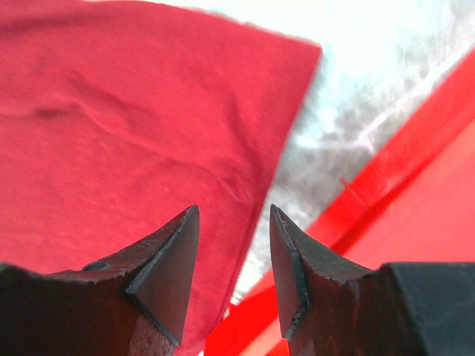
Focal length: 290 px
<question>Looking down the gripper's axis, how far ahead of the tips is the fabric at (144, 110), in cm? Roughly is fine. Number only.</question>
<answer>8</answer>
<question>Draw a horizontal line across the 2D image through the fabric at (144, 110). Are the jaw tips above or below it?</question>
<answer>below</answer>
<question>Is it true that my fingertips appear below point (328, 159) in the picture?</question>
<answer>yes</answer>
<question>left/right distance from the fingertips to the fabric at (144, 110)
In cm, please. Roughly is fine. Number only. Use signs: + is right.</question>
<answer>-6</answer>
